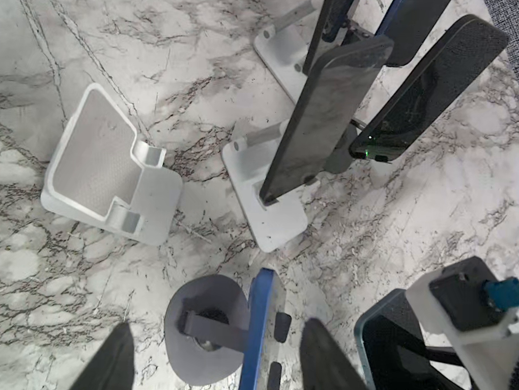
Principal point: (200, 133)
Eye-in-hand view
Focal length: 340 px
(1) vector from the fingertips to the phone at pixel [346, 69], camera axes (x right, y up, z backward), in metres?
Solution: (0.083, 0.095, -0.123)
